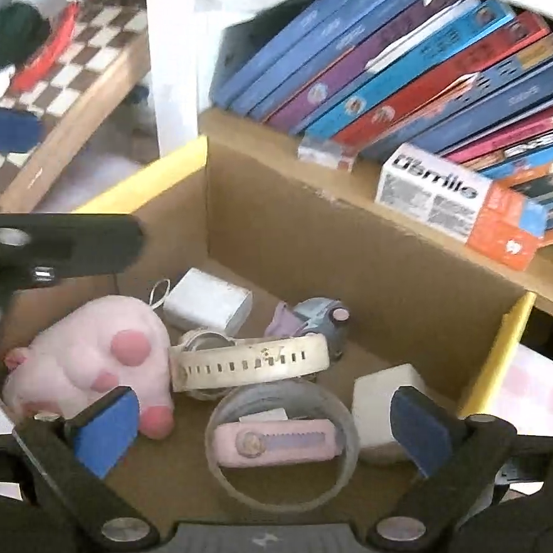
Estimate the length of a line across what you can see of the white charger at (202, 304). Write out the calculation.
Physical span ≈ 5.9 cm
Opposite edges: (169, 291), (244, 322)
Span in pixels = √((244 - 169)² + (322 - 291)²) = 81 px
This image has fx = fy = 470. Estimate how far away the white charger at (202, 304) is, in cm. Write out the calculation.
Depth = focal length · physical span / span in pixels = 470 · 5.9 / 81 = 34.2 cm
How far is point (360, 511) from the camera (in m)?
0.252
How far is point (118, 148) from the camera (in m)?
0.530
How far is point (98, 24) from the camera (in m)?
0.451
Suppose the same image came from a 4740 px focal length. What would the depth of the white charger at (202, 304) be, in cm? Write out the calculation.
Depth = focal length · physical span / span in pixels = 4740 · 5.9 / 81 = 345.3 cm
